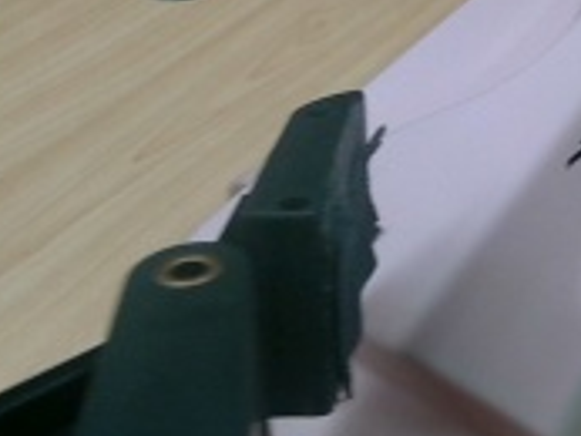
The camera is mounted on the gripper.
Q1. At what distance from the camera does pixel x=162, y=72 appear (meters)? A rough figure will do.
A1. 0.40m

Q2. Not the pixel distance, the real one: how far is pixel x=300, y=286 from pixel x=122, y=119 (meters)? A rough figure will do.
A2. 0.31m

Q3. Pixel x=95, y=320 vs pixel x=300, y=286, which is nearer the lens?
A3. Pixel x=300, y=286

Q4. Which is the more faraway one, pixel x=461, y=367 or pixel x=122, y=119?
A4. Pixel x=122, y=119

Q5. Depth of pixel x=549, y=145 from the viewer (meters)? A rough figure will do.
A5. 0.18m

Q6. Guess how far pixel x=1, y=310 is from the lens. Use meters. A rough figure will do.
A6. 0.31m

